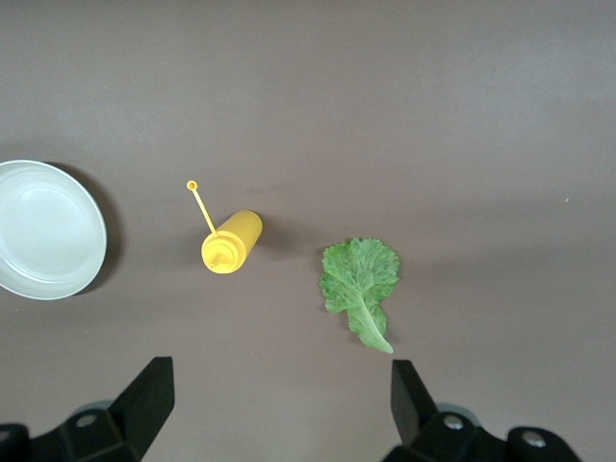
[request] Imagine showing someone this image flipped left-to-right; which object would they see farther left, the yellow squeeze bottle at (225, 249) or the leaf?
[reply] The leaf.
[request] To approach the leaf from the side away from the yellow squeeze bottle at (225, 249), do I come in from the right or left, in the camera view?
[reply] Right.
